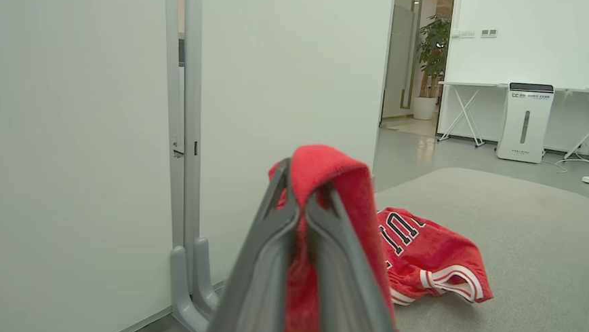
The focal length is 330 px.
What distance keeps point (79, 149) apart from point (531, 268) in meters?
0.85

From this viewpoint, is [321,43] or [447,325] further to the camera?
[321,43]

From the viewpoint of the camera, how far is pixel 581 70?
9.704 feet

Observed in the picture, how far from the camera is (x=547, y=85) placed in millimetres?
2949

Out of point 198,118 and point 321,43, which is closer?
point 198,118

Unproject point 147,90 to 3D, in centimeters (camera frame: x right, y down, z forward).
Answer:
(-31.4, -16.1, 69.9)

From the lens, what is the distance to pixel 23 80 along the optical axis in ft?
1.75

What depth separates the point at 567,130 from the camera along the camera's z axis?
320.5 centimetres

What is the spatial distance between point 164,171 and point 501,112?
382.8cm

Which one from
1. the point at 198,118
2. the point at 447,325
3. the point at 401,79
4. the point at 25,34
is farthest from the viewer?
the point at 401,79

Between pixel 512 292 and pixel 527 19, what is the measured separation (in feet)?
12.14

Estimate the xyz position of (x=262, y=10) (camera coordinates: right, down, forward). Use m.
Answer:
(-0.086, -0.425, 0.889)

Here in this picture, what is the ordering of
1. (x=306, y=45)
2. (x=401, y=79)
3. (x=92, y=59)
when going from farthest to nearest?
(x=401, y=79)
(x=306, y=45)
(x=92, y=59)

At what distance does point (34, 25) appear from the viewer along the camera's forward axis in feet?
1.73

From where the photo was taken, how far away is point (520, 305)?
0.48 m

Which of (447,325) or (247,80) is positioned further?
(247,80)

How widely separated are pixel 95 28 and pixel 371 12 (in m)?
1.04

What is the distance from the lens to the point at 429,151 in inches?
136.31

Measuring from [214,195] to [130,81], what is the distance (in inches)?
14.06

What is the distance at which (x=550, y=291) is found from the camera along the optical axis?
52.4 centimetres

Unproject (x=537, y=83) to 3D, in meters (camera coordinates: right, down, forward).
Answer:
(2.404, -0.819, 3.231)

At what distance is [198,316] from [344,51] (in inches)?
38.43

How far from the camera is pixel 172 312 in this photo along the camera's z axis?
924mm
